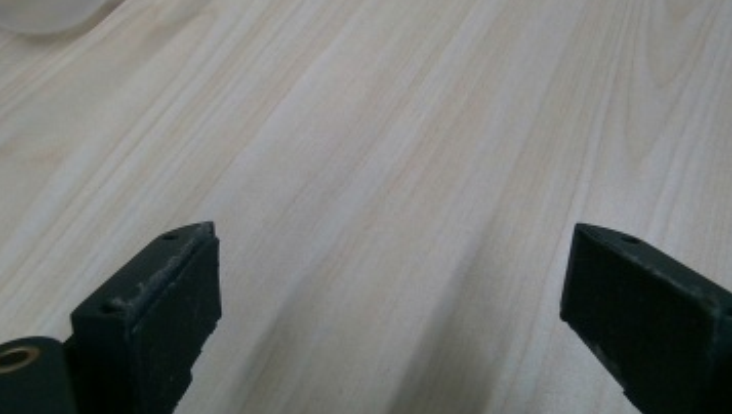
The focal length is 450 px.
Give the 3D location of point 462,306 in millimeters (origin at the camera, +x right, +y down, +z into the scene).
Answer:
(28, 29, 128)

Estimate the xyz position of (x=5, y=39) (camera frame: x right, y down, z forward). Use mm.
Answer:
(-134, -62, 161)

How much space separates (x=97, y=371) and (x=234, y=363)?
0.06m

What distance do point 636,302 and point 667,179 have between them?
0.10m

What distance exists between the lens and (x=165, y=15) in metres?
0.17

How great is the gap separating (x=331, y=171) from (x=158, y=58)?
80mm

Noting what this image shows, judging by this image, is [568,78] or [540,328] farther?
[568,78]

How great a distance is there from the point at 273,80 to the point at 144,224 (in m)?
0.07

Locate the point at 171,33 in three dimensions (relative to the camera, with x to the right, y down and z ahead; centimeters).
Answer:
(-7.4, -6.6, 16.8)

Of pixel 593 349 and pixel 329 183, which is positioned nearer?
pixel 593 349

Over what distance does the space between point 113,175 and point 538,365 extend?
14.0cm

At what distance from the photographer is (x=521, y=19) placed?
18.5 centimetres

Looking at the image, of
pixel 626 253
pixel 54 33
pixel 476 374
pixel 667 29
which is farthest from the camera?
pixel 667 29

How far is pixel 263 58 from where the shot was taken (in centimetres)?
16.6

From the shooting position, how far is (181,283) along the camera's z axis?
7.3 centimetres

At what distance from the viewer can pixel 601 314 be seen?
86mm

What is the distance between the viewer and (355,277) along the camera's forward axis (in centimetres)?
13.0

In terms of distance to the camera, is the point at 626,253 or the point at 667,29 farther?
the point at 667,29

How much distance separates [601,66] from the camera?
177 millimetres

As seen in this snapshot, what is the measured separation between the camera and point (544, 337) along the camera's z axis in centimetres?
12.6

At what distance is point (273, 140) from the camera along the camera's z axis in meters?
0.15

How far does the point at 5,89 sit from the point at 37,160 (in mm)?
35

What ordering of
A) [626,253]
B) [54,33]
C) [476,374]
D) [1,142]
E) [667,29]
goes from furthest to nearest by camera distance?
[667,29] > [54,33] > [1,142] > [476,374] > [626,253]
